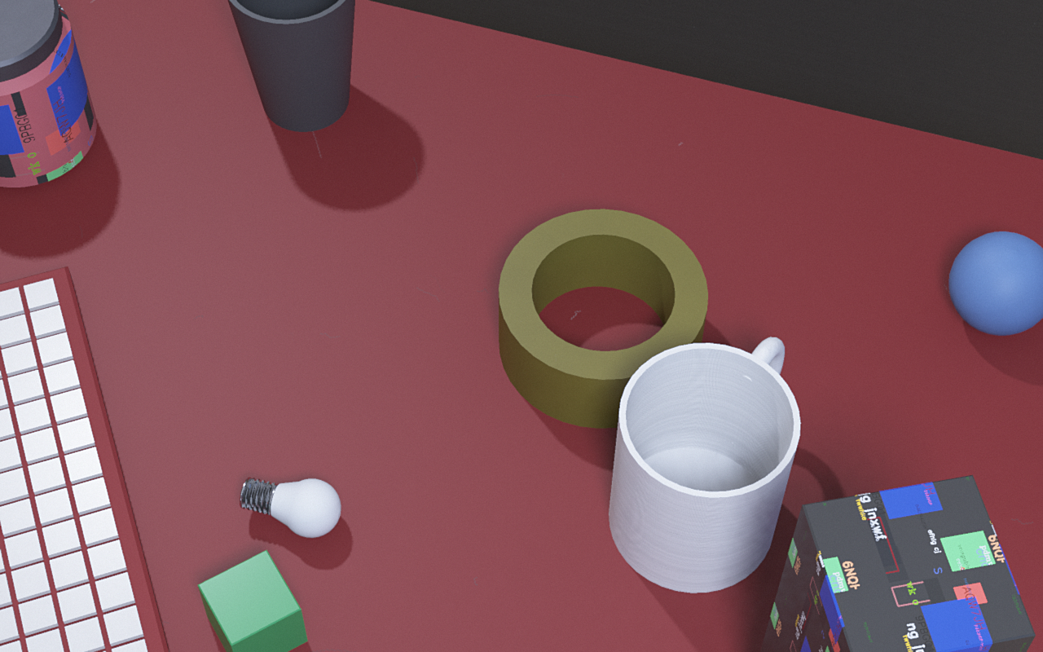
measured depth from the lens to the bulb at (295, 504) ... 91 centimeters
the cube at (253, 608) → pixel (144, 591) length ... 7 centimeters
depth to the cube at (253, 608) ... 87 centimeters
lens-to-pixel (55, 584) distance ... 90 centimeters
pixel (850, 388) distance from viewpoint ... 98 centimeters
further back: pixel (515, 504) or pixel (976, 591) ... Pixel (515, 504)
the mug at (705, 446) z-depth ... 95 centimeters
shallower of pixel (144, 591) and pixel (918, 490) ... Pixel (918, 490)
